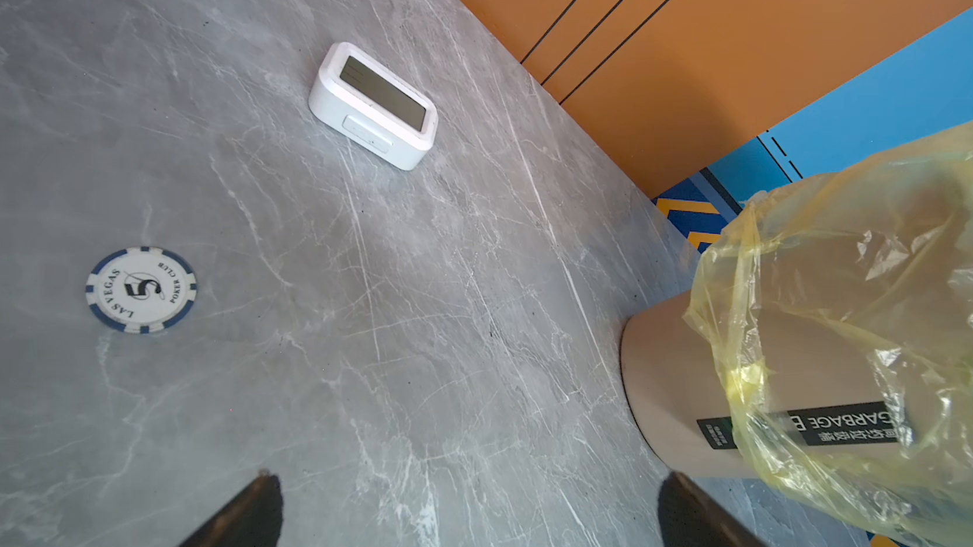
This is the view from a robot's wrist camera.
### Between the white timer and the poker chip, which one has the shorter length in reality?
The poker chip

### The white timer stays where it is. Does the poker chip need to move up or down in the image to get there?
Up

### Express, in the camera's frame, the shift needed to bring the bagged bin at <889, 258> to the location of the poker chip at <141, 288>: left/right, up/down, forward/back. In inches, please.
Left by 15.2 in; down by 0.5 in; back by 1.3 in

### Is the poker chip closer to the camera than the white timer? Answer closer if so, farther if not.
Closer

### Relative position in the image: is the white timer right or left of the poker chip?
Right

